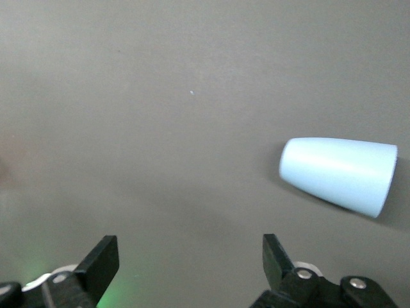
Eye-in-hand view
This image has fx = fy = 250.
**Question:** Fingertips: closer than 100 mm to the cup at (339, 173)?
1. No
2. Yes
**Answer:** 1. No

